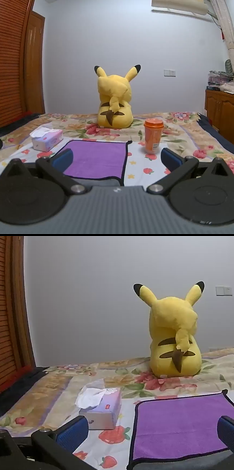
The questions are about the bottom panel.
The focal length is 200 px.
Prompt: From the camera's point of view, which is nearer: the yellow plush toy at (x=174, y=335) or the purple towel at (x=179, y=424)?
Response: purple towel

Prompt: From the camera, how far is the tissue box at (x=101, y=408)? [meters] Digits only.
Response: 0.493

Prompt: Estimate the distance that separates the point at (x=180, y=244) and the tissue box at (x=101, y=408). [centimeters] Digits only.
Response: 172.9

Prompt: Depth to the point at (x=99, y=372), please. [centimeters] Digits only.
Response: 104.0

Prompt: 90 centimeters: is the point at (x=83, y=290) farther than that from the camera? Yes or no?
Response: yes

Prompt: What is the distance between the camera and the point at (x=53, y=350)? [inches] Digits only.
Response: 78.6

